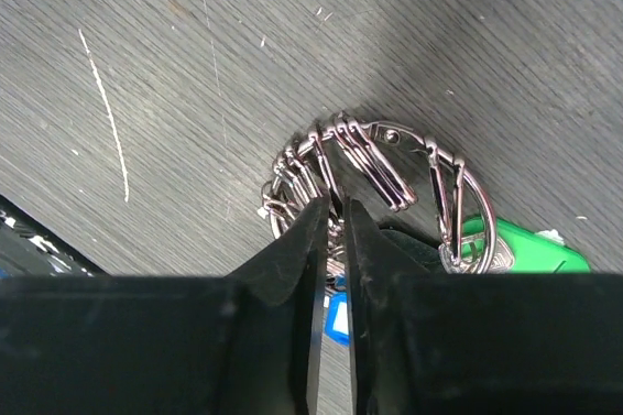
- To widen the gap between the blue tag located at (x=336, y=331) and the green tag located at (x=536, y=254) by nudging only the green tag located at (x=536, y=254), which side of the green tag located at (x=536, y=254) do you touch, right or left, in the camera's view?
1) right
2) left
- 2) left
- Which piece, left or right, would the green tag located at (x=536, y=254) land in if the picture were sliced top to bottom at a point between the blue tag located at (x=336, y=331) and the green tag located at (x=536, y=254)?
1) right
2) left
- 1) right
